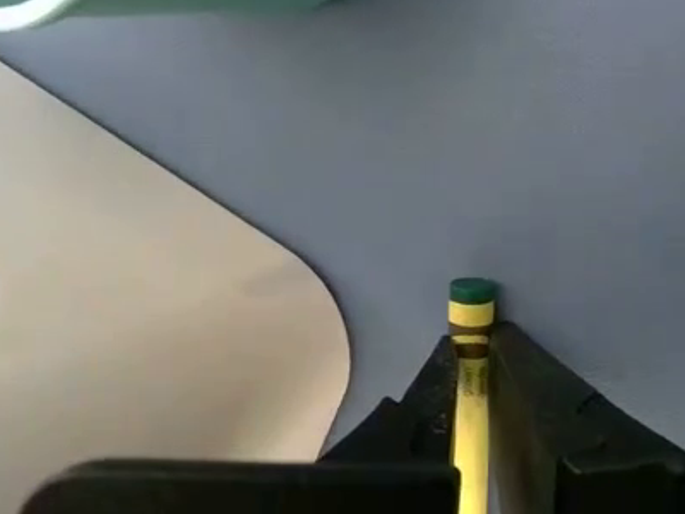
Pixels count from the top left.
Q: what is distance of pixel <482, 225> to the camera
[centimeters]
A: roughly 10.2 centimetres
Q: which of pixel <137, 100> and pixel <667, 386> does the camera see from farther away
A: pixel <137, 100>
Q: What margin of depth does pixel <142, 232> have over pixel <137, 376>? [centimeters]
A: roughly 2.3 centimetres
